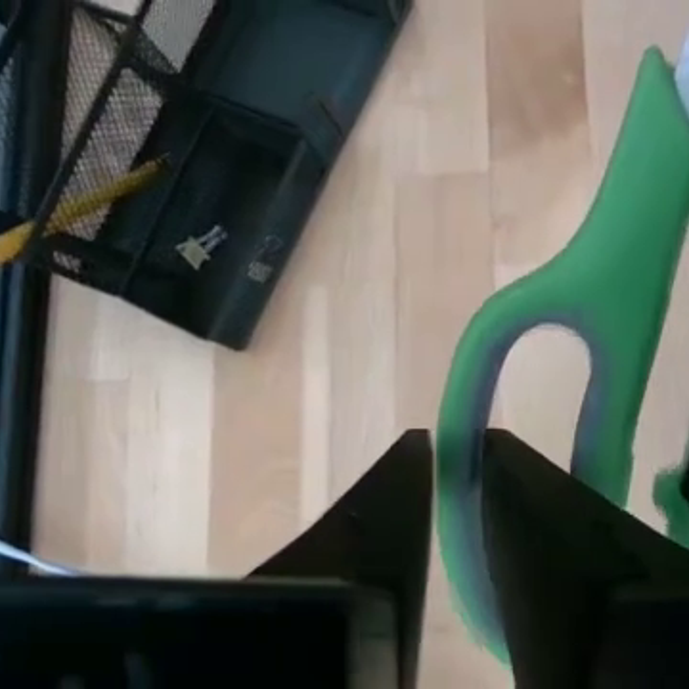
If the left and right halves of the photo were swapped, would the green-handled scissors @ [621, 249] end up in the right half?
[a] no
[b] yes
a
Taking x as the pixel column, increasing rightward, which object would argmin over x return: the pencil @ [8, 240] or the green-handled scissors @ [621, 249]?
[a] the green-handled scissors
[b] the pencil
b
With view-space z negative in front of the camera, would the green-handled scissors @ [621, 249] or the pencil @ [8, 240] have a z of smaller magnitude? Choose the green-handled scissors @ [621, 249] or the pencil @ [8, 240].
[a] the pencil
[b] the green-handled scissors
b
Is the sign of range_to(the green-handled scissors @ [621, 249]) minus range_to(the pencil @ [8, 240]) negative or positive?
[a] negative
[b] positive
a
